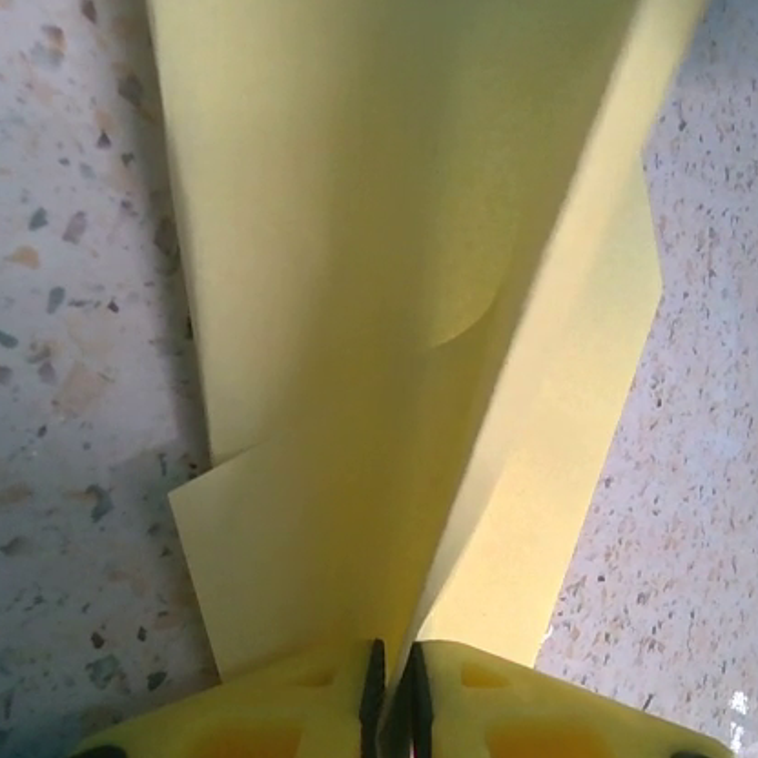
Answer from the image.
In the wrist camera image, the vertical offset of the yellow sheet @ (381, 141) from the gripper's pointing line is 6 cm up.
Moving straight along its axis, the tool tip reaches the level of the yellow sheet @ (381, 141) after 3 cm.
